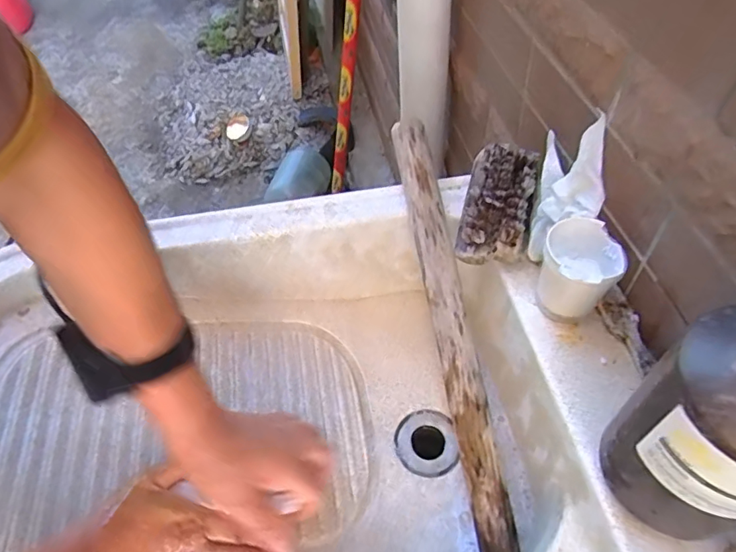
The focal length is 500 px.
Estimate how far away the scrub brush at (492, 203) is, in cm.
48.3
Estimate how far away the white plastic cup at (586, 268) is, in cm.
40.5
